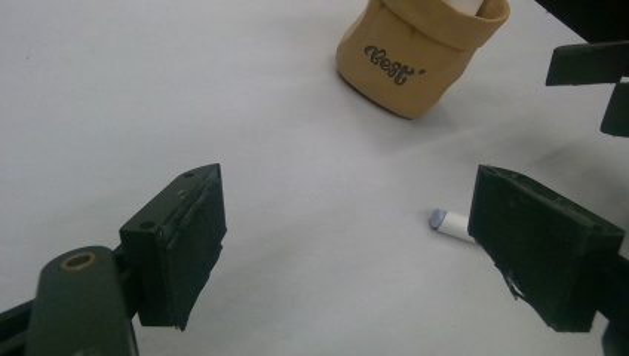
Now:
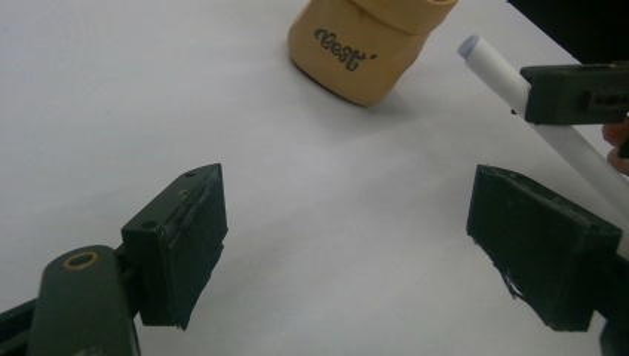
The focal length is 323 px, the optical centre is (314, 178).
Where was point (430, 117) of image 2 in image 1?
[473, 130]
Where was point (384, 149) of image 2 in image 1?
[430, 160]
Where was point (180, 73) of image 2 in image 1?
[239, 87]
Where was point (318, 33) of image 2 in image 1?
[368, 49]
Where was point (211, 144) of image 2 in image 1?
[269, 154]
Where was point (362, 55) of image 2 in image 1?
[411, 70]
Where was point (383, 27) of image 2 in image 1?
[433, 44]
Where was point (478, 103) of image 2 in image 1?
[521, 115]
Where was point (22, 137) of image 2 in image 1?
[111, 146]
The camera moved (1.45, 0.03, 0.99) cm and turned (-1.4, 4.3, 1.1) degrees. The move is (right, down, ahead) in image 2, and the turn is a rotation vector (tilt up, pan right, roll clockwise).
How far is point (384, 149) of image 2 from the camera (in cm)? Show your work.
Same point in image 1: (430, 160)
Lens distortion: small
With the camera's turn undone = (430, 160) rotated by (1.4, -4.3, -1.1) degrees = (403, 151)
Disparity in x = 403 - 384 = 19 px
Pixels from centre = 403 - 314 = 89 px
Depth = (focal length · move right - pixels from centre · move ahead) / disparity = (323 · 1.45 - 89 · 0.99) / 19 = (468.35 - 88.11) / 19 = 380.24 / 19 = 20.0 cm
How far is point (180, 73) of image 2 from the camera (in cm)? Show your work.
Same point in image 1: (239, 87)
Lens distortion: small
With the camera's turn undone = (239, 87) rotated by (1.4, -4.3, -1.1) degrees = (210, 78)
Disparity in x = 210 - 180 = 30 px
Pixels from centre = 210 - 314 = -104 px
Depth = (focal length · move right - pixels from centre · move ahead) / disparity = (323 · 1.45 - (-104) · 0.99) / 30 = (468.35 - (-102.96)) / 30 = 571.31 / 30 = 19.0 cm
